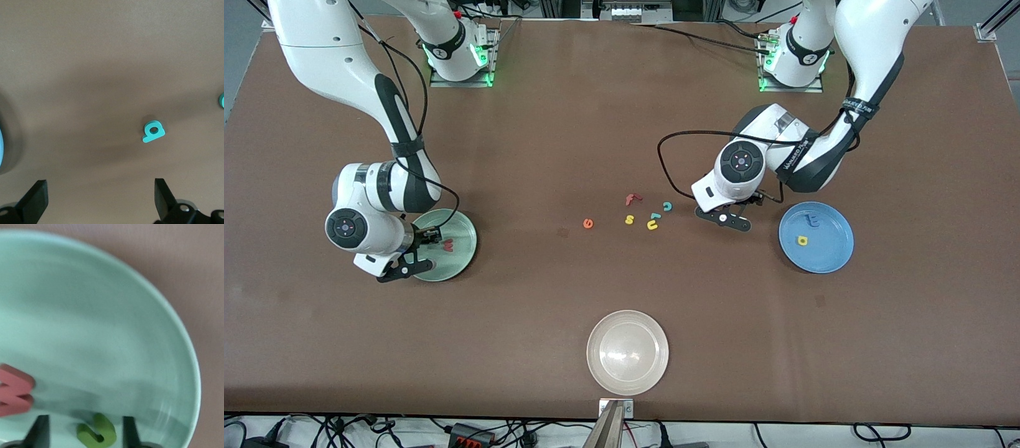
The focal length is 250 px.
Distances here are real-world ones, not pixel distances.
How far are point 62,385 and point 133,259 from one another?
0.092 meters

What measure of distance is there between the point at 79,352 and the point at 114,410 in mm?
49

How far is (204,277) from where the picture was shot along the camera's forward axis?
152mm

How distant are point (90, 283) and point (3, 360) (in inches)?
2.89

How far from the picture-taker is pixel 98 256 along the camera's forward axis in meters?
0.118

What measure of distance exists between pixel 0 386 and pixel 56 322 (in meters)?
0.055

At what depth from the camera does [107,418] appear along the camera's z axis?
0.572ft

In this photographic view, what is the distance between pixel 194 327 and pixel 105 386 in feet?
0.227

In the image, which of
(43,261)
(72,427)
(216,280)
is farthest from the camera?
(72,427)

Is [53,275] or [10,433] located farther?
[10,433]

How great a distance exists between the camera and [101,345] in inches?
6.15

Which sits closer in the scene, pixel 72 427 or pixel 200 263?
pixel 200 263

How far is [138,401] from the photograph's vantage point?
17.0 cm

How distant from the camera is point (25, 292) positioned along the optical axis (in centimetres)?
14.1

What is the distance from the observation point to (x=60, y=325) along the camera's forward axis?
5.91 inches

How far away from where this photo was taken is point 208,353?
0.553 feet

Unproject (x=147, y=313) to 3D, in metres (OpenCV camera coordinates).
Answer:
(0.020, -0.013, 0.140)

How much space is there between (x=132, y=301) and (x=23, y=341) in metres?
0.071

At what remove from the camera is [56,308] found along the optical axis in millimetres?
146

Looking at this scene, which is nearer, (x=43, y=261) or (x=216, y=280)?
(x=43, y=261)

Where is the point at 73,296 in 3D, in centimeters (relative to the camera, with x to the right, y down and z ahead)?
(-2.2, -2.3, 14.3)

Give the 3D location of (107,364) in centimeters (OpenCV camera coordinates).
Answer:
(-0.3, 1.9, 16.1)

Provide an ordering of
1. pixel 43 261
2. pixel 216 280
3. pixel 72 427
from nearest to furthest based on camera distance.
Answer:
pixel 43 261
pixel 216 280
pixel 72 427
